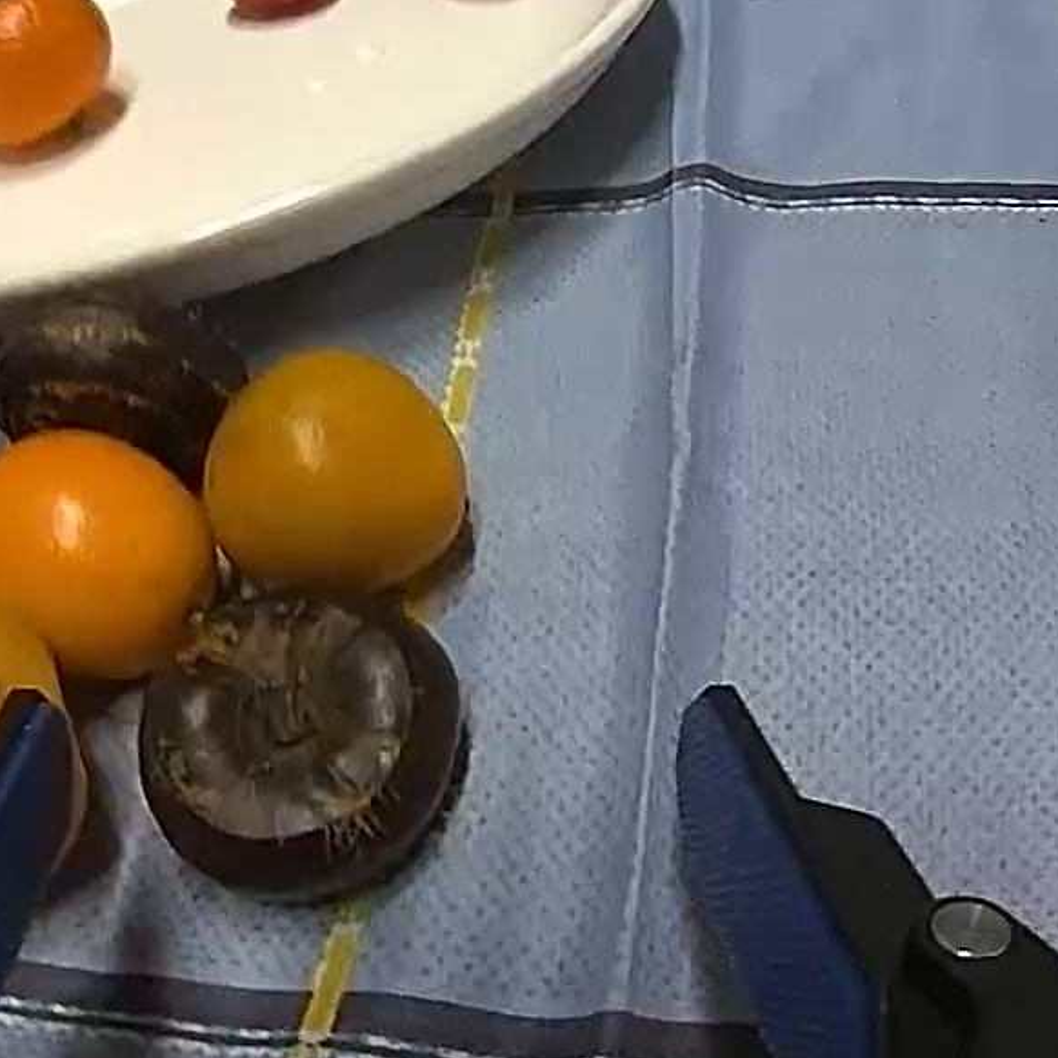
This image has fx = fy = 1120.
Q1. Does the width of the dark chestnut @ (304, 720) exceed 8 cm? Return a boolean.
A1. False

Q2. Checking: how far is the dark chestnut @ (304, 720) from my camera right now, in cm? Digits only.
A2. 13.4

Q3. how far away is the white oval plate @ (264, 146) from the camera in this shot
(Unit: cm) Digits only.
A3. 25.1

